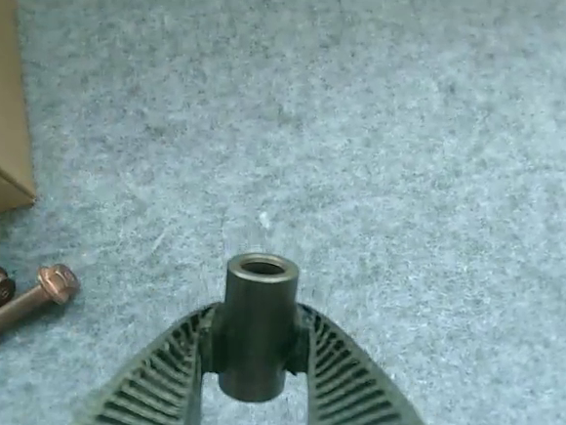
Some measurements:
Q: Looking at this photo, what's the depth of the dark cylindrical metal sleeve at [259, 319]? Round it. Tell me briefly.
A: Depth: 10 cm.
Q: Give me a length estimate for the dark cylindrical metal sleeve at [259, 319]. Round it. Tell me briefly.
A: Probably 4 cm.
Q: How wide is the dark cylindrical metal sleeve at [259, 319], so I know how far to open the claw? Round it. Tell me briefly.
A: Maybe 2 cm.
